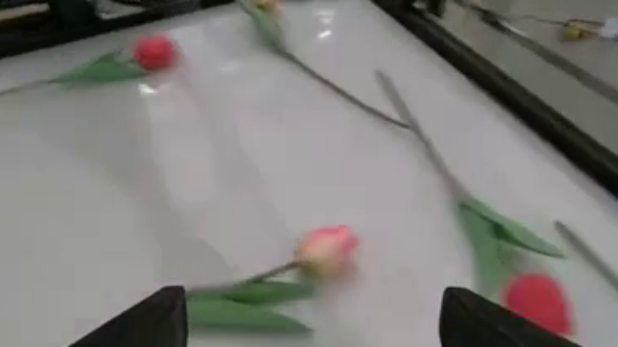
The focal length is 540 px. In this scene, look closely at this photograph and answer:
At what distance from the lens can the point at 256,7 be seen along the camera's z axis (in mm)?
669

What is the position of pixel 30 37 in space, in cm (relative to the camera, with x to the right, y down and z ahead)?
(-34.2, -16.8, 64.4)

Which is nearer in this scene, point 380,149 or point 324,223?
point 324,223

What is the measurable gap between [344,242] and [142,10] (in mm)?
470

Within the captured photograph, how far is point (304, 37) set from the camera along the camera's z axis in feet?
2.130

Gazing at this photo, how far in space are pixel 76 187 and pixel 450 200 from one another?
319 mm

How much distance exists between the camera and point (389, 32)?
0.651 metres

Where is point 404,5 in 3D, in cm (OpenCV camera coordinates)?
(11.1, -19.7, 66.3)

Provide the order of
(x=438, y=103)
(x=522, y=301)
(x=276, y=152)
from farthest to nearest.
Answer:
(x=438, y=103) → (x=276, y=152) → (x=522, y=301)

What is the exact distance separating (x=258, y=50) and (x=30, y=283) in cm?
36.8

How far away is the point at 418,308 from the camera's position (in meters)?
0.359

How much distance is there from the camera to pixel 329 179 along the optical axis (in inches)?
18.08

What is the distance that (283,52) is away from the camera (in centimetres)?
62.1

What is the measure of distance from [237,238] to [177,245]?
0.046m

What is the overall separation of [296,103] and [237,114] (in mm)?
61

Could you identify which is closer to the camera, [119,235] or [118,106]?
[119,235]

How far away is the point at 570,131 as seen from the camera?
481 millimetres

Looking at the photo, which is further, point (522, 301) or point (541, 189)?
point (541, 189)

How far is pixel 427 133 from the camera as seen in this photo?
0.504 metres

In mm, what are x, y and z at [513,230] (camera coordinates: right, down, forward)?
(145, 42, 392)

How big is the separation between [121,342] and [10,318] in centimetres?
34.6

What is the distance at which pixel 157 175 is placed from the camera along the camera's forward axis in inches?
18.41

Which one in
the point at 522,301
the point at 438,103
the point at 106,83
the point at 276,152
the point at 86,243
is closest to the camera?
the point at 522,301
